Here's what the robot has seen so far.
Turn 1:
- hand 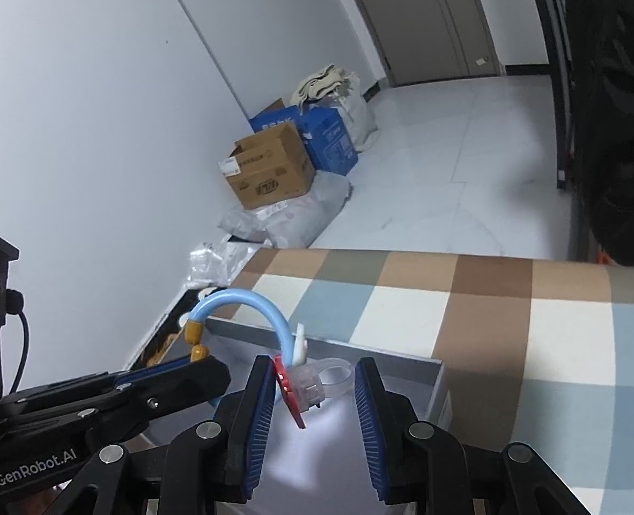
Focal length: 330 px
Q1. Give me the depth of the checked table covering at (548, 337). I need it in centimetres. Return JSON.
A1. {"result_cm": 16.8}

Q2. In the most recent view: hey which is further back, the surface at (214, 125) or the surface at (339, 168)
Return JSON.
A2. {"result": "surface at (339, 168)"}

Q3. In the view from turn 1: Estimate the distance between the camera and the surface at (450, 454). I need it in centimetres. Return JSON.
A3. {"result_cm": 6.3}

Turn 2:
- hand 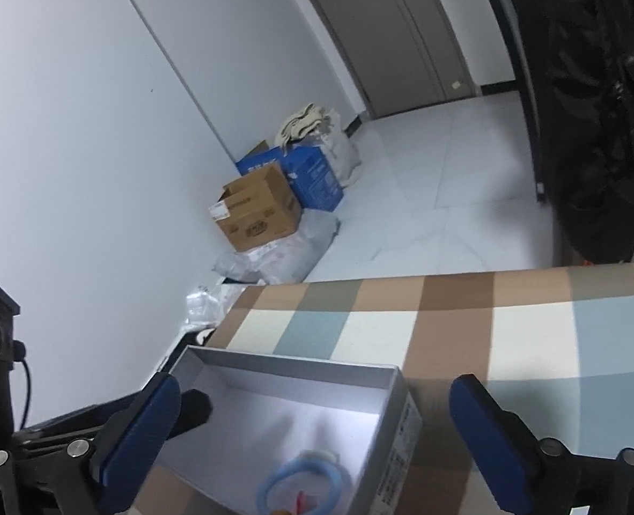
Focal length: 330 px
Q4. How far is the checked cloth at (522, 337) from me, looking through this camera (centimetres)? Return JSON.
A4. {"result_cm": 18.9}

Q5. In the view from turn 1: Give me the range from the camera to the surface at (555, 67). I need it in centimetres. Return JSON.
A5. {"result_cm": 56.5}

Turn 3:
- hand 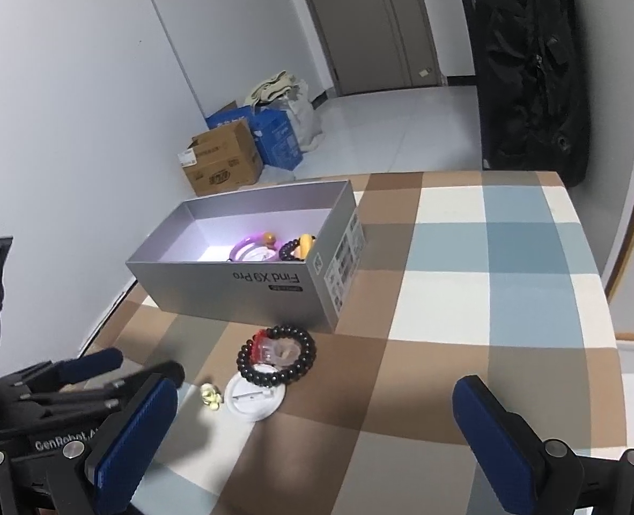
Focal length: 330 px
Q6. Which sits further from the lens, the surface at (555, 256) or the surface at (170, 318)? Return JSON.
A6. {"result": "surface at (170, 318)"}

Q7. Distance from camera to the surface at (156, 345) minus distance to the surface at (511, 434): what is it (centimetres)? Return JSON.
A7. {"result_cm": 19.0}

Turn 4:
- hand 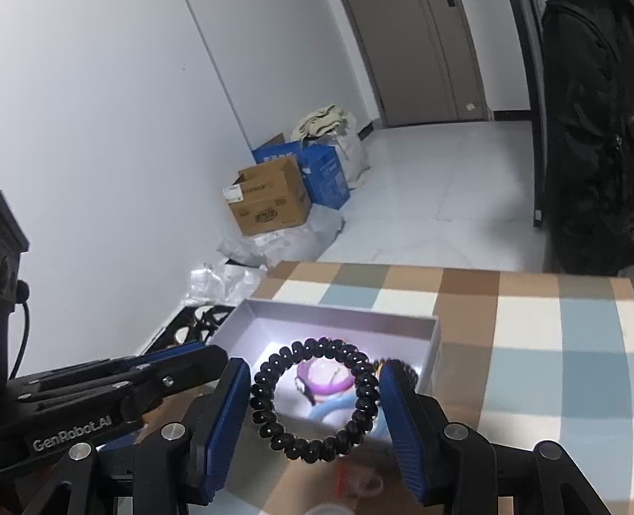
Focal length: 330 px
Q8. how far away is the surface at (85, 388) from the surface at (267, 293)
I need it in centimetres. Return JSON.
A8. {"result_cm": 30.6}

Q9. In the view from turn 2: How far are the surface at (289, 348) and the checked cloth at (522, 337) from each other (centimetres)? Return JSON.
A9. {"result_cm": 19.5}

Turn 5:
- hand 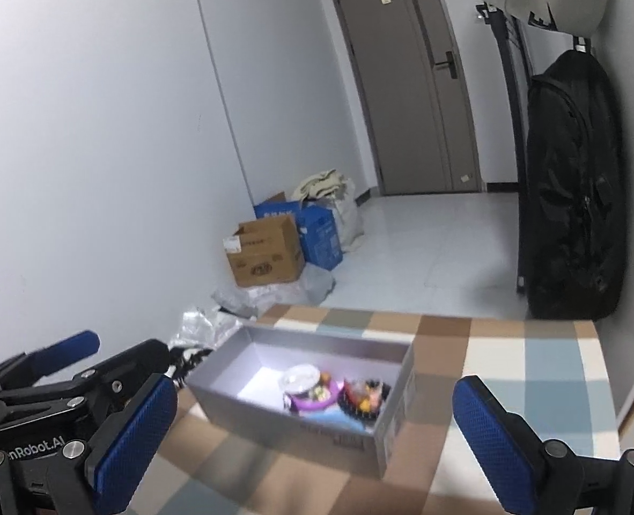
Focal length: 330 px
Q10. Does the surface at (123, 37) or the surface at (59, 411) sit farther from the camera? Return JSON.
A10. {"result": "surface at (123, 37)"}

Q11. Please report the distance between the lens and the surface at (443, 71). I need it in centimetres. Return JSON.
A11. {"result_cm": 198.4}

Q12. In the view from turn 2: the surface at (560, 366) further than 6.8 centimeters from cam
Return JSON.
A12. {"result": true}

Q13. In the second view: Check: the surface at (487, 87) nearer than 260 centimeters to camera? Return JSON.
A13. {"result": true}

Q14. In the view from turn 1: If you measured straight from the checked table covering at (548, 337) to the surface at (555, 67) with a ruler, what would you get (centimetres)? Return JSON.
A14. {"result_cm": 80.2}

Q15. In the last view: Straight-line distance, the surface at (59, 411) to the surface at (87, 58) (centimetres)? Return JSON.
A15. {"result_cm": 118.2}

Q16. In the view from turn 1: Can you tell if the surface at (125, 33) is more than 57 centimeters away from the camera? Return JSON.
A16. {"result": true}

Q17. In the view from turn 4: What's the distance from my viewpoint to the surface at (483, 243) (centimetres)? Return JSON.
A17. {"result_cm": 100.0}

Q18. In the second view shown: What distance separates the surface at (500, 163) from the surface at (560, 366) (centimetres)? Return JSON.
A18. {"result_cm": 124.3}

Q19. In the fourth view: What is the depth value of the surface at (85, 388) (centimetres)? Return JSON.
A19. {"result_cm": 10.2}

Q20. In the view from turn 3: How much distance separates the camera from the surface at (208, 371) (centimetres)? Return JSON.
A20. {"result_cm": 21.8}

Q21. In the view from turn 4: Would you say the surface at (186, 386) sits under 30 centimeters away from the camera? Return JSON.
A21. {"result": true}

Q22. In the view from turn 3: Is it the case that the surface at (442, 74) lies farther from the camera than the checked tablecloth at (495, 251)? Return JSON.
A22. {"result": true}

